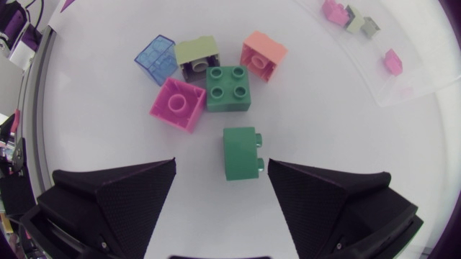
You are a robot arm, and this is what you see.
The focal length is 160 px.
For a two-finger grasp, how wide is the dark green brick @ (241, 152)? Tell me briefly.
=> Close to 2.0 centimeters.
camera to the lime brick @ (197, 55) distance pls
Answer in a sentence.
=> I'd estimate 11.0 centimeters.
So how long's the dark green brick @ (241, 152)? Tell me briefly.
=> Somewhere around 3.1 centimeters.
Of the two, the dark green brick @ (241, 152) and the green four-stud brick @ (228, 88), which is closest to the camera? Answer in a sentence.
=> That's the dark green brick.
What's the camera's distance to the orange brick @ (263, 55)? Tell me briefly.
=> Roughly 11.1 centimeters.
